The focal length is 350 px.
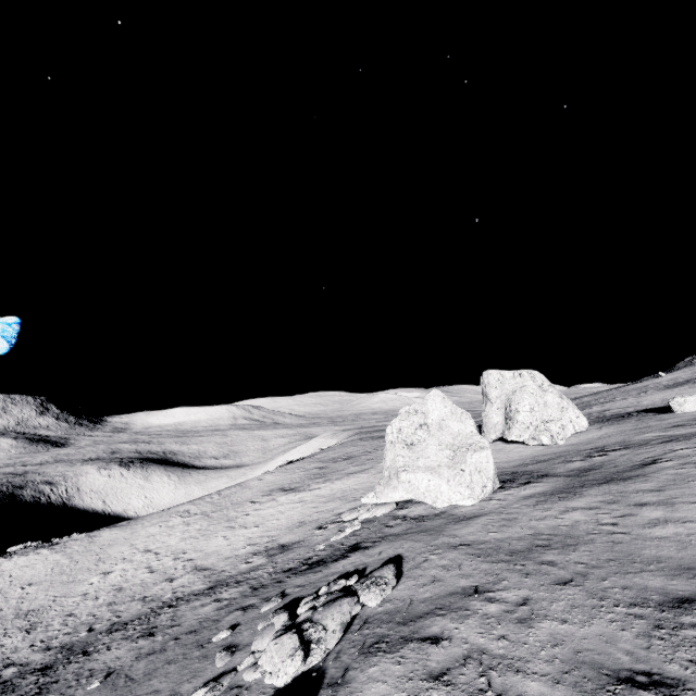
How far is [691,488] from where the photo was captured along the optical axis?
12.0m

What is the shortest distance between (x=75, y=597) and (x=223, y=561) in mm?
12526

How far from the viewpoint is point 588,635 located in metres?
6.96

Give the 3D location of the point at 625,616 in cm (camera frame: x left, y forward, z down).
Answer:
(-575, 721, 555)

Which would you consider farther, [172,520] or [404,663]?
[172,520]

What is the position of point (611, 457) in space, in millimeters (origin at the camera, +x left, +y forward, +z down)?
(-13522, 17844, 5604)

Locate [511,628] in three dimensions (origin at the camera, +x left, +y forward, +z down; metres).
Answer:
(-3.62, 7.71, 6.20)

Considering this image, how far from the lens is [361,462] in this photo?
3875 centimetres

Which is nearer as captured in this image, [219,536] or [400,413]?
[400,413]

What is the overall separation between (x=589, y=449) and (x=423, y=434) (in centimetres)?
971

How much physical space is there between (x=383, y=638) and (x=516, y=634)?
10.3 feet

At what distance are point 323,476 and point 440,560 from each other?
27.0m

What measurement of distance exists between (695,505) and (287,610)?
43.8 feet

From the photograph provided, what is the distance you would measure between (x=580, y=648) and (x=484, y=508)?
29.6 feet

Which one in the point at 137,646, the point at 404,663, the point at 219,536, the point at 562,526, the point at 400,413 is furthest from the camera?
the point at 219,536

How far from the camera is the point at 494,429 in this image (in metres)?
29.1

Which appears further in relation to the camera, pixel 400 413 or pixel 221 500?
pixel 221 500

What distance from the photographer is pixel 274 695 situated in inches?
310

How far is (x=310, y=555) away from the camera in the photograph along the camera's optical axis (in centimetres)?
1762

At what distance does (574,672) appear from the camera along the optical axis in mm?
6254

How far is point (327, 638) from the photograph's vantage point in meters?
8.91

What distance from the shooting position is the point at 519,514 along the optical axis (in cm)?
1381

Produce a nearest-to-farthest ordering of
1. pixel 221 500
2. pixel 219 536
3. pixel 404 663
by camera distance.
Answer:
1. pixel 404 663
2. pixel 219 536
3. pixel 221 500
